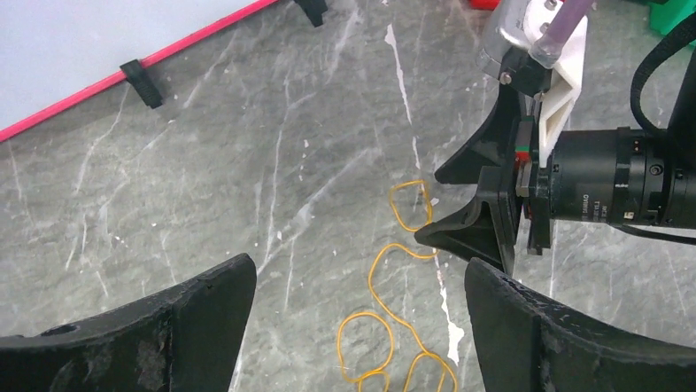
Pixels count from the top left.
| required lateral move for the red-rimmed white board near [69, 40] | Left. |
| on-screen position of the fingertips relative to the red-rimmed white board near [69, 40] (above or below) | Below. |
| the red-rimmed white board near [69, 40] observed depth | 25.4 cm. |
